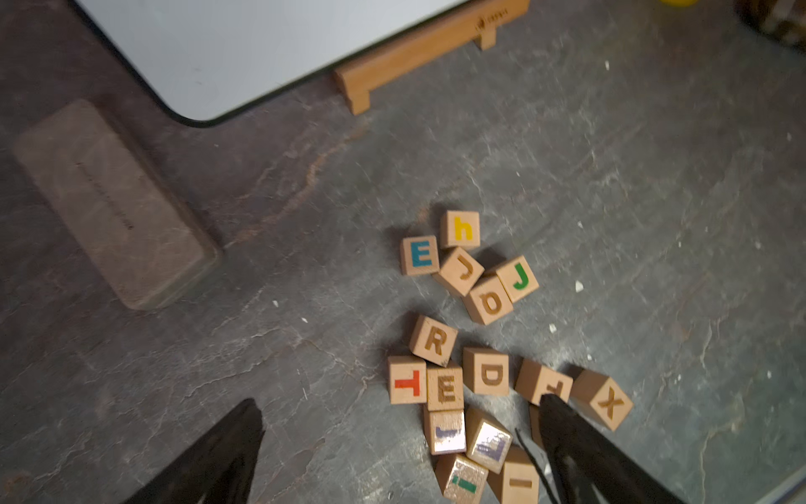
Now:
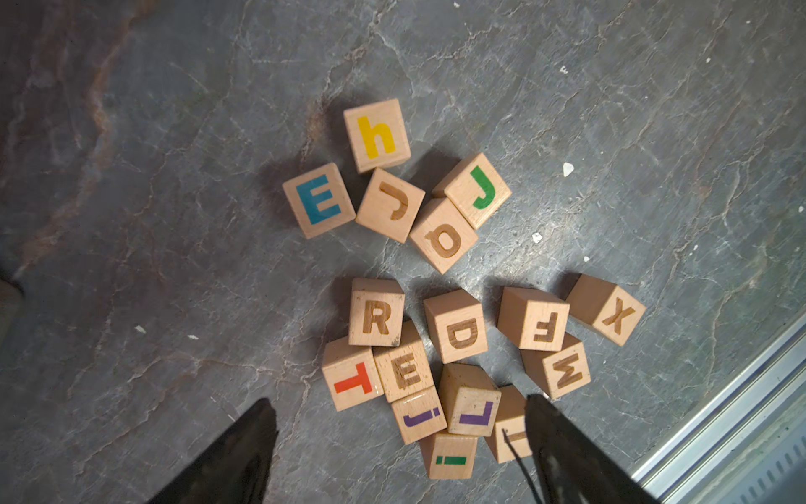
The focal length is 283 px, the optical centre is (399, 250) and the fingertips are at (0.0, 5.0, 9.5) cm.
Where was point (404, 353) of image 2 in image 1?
[448, 373]
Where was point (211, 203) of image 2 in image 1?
[349, 239]
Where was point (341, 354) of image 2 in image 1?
[404, 360]
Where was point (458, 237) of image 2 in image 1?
[500, 303]
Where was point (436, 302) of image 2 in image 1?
[474, 349]
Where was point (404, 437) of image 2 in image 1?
[432, 446]
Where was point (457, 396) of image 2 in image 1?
[479, 425]
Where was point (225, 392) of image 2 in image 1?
[308, 369]
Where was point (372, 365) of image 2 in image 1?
[424, 375]
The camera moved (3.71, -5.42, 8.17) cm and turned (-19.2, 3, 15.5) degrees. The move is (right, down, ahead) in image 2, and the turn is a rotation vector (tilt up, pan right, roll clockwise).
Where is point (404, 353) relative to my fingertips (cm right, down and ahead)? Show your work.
In image 1: (448, 373)
Lens distortion: small
Without the rotation = (448, 373) rotated by (19.2, -3, -15.5) degrees = (446, 258)
Shift in y = 258 - 353 = -95 px
Pixels from centre = 258 - 250 = 8 px
Depth = (focal length × move down - pixels from centre × move ahead) / shift = (283 × (-5.42) - 8 × 8.17) / (-95) = (-1533.86 - 65.36) / (-95) = -1599.22 / (-95) = 16.8 cm
Right of the camera ≈ 0.3 cm
Down from the camera ≈ 5.7 cm
From the fingertips = (right, down, depth) - fingertips = (0.3, 5.7, 16.8) - (0.0, 5.0, 9.5) = (0.3, 0.7, 7.3) cm
Between the fingers? no
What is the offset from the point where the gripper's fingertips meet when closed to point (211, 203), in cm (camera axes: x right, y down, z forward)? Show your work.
In image 1: (349, 239)
Lens distortion: small
Without the rotation = (349, 239) rotated by (19.2, -3, -15.5) degrees = (315, 157)
Shift in x = 315 - 211 = 104 px
Pixels from centre = 315 - 399 = -84 px
Depth = (focal length × move right - pixels from centre × move ahead) / shift = (283 × 3.71 - (-84) × 8.17) / 104 = (1049.93 - (-686.28)) / 104 = 1736.21 / 104 = 16.7 cm
Right of the camera ≈ -11.1 cm
Down from the camera ≈ -2.6 cm
From the fingertips = (right, down, depth) - fingertips = (-11.1, -2.6, 16.7) - (0.0, 5.0, 9.5) = (-11.1, -7.6, 7.2) cm
Between the fingers? no
